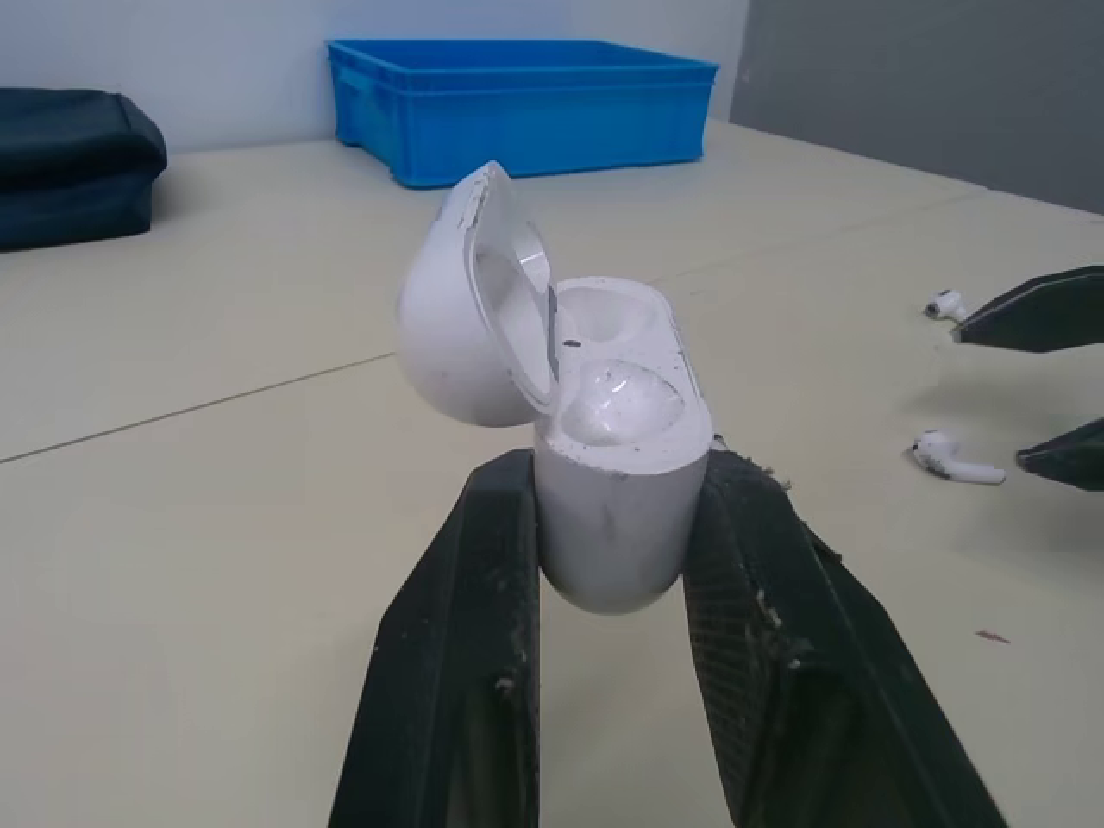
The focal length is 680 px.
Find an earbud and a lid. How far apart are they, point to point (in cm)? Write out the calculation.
Earbud: at (934, 449), depth ≈ 24.6 cm
Lid: at (504, 387), depth ≈ 7.4 cm
Difference in the image plane ≈ 14.6 cm
Depth difference = 24.6 − 7.4 = 17.2 cm
Total distance = √(difference in the image plane² + depth difference²) = √(14.6² + 17.2²) = 22.6 cm
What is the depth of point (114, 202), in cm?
40.5
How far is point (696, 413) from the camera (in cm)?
8.0
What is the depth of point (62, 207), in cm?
39.8
